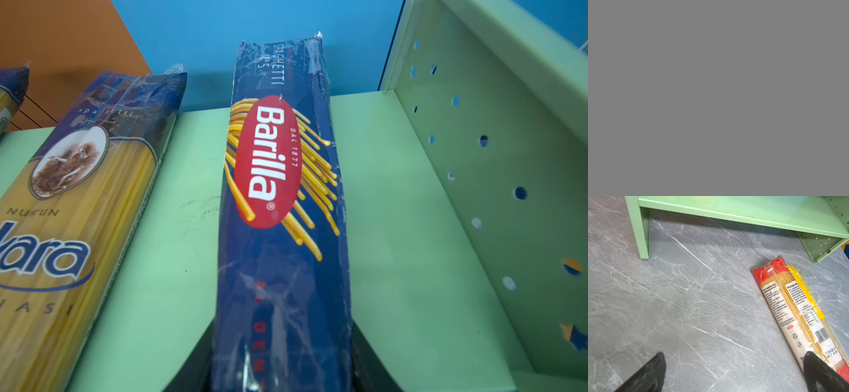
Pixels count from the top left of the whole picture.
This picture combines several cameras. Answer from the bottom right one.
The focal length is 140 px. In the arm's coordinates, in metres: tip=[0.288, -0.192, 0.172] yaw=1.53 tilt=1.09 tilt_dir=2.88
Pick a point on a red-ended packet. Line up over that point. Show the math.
Red-ended packet: at (779, 304)
Spot straight below the gripper: (692, 371)
Gap right in the image ≈ 0.161 m
Gap up in the image ≈ 0.118 m
Image right, in the arm's axes = (cos(yaw), sin(yaw)) = (cos(1.53), sin(1.53)) = (0.041, 0.999)
Image up, in the arm's axes = (-sin(yaw), cos(yaw)) = (-0.999, 0.041)
Move = gap right * image right + gap up * image up = 0.161 * (0.041, 0.999) + 0.118 * (-0.999, 0.041) = (-0.111, 0.166) m
New position = tip + move = (0.288, -0.192) + (-0.111, 0.166) = (0.177, -0.026) m
Distance to move = sqrt((-0.111)^2 + 0.166^2) = 0.200 m
Lined up before the move (within 0.02 m)? 0.200 >= 0.02, so no
